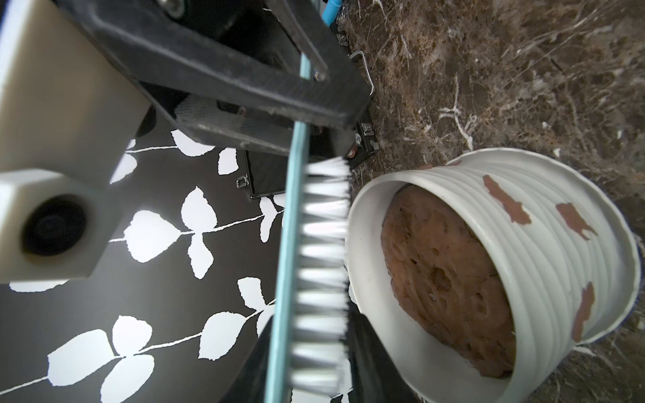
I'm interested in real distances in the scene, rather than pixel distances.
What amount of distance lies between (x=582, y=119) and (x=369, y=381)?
305 mm

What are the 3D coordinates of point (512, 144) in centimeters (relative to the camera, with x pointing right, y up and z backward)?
(23.0, 5.6, -26.6)

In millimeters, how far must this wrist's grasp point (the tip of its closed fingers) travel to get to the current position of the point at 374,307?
233

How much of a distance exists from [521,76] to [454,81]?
3.15 inches

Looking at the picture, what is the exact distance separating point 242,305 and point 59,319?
318 millimetres

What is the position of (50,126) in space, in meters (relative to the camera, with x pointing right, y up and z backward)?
(-0.082, 0.020, -0.069)

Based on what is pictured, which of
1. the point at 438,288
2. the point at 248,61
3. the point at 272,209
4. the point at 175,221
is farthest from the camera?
the point at 272,209

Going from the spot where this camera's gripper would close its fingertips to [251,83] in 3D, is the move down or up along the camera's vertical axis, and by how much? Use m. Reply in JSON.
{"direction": "up", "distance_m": 0.080}

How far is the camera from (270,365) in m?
0.063

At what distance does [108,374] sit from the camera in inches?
16.28

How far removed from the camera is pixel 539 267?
14.4cm

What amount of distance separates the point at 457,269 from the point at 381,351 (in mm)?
184

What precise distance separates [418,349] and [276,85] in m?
0.306

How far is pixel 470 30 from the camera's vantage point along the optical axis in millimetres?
290

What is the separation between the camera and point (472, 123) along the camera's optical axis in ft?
0.990

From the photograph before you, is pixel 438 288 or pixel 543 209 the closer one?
pixel 543 209

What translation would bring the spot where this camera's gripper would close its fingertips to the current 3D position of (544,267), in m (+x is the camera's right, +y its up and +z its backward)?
(0.147, 0.007, -0.050)

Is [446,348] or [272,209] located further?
[272,209]

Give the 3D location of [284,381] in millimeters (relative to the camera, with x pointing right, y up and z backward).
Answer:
(-9, -48, -62)

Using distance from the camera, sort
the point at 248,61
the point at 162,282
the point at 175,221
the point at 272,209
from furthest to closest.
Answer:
the point at 272,209 > the point at 175,221 > the point at 162,282 > the point at 248,61

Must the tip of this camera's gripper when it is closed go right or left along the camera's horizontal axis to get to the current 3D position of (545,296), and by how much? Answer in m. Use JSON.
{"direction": "right", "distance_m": 0.140}

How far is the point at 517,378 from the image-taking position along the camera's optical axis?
0.137 meters

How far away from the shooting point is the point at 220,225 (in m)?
0.556

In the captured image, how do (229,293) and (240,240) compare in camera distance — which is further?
(240,240)

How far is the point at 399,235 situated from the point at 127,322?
0.535 m

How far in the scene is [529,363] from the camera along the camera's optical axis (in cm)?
13.2

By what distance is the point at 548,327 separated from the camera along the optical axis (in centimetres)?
13.7
